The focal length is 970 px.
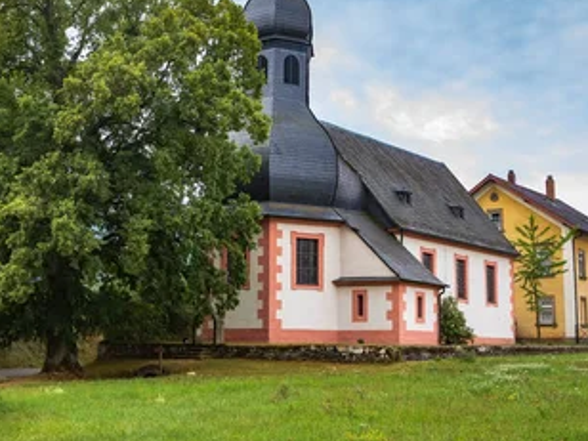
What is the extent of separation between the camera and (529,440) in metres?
11.2

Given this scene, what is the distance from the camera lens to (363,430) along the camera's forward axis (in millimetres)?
12124

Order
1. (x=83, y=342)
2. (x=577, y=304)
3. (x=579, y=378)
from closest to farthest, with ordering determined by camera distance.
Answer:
1. (x=579, y=378)
2. (x=83, y=342)
3. (x=577, y=304)

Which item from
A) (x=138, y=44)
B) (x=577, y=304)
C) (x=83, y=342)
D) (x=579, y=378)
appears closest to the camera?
(x=579, y=378)

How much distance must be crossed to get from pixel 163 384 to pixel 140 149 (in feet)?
23.8

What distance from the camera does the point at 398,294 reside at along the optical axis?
31.6 metres

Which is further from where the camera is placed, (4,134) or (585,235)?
(585,235)

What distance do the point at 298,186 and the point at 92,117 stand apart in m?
10.4

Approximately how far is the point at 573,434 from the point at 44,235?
14.8 meters

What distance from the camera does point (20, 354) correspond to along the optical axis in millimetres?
35786

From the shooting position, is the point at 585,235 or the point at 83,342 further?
the point at 585,235

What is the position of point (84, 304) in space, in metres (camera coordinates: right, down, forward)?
(-5.62, 2.26, 26.00)

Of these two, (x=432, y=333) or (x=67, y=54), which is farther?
(x=432, y=333)

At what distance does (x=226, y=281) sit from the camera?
28449mm

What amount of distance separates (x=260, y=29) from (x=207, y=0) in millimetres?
8153

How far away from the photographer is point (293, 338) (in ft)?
103

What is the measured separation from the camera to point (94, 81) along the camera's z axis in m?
22.7

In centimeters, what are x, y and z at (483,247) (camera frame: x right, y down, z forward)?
(783, 108, 4124)

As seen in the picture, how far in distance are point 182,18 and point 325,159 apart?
30.7 ft

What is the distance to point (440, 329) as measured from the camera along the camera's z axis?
35.5 meters

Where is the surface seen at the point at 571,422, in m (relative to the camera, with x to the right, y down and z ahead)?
(3.48, 2.53, 12.77)

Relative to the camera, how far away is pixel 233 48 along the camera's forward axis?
26.4 metres

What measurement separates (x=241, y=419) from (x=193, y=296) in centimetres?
1343
